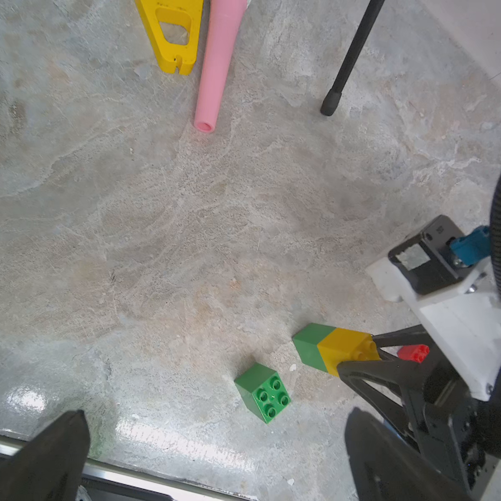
- If the gripper moved left, as seen from its wrist camera, would that carry it toward the yellow brick @ (x=346, y=345)?
- no
- If the robot clears objects from left to right in the image, which does it pick first, the green brick @ (x=266, y=397) or the yellow brick @ (x=346, y=345)?
- the green brick
